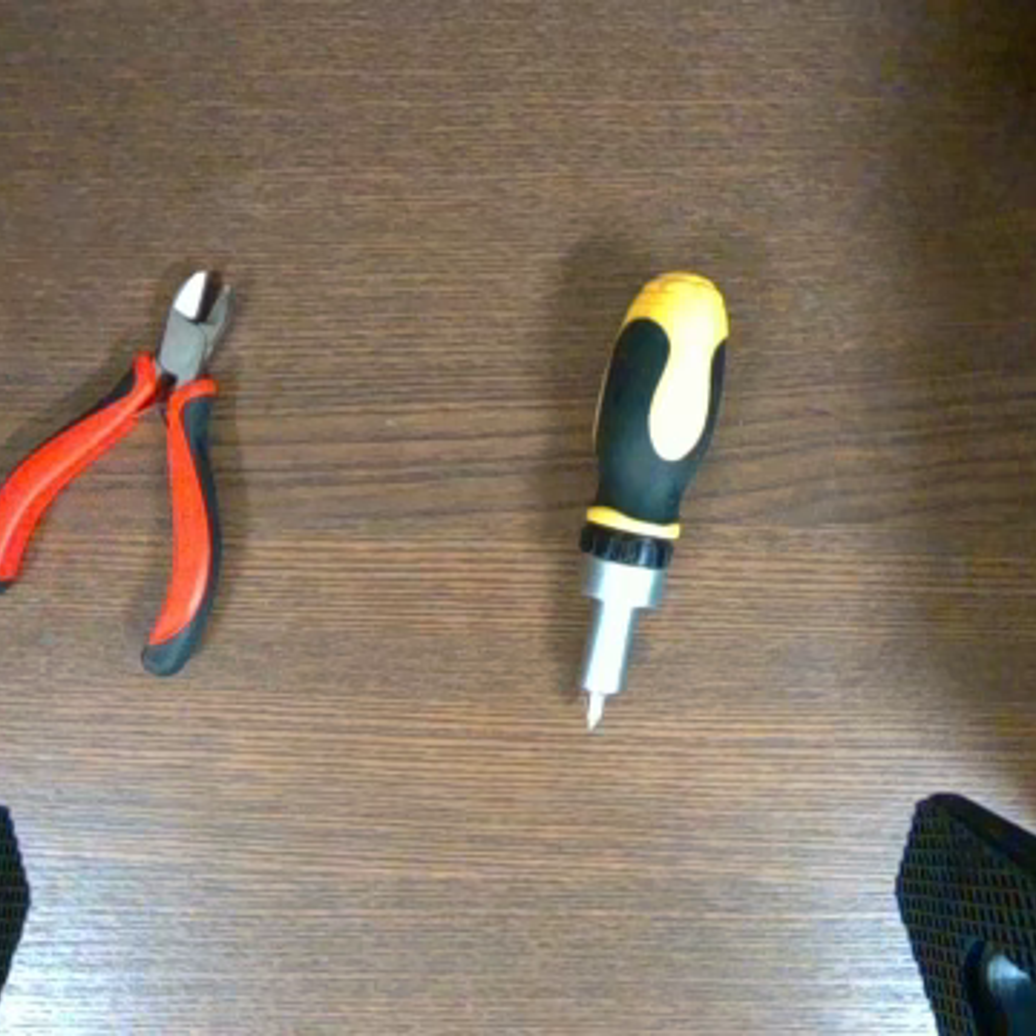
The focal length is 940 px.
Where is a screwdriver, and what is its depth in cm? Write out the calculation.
Pixel: (660, 389)
Opposite edges: (587, 716), (689, 273)
Span in the image = sqrt((689 - 587)**2 + (716 - 273)**2) = 455 px
True span ~ 12.1 cm
Distance = focal length * true span / span in the image = 940 * 12.1 / 455 = 25.0 cm
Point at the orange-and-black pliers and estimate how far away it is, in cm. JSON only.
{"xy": [168, 384], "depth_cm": 25.9}
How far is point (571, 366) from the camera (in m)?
0.260
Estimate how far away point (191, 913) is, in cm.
26.6
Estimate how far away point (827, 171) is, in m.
0.257
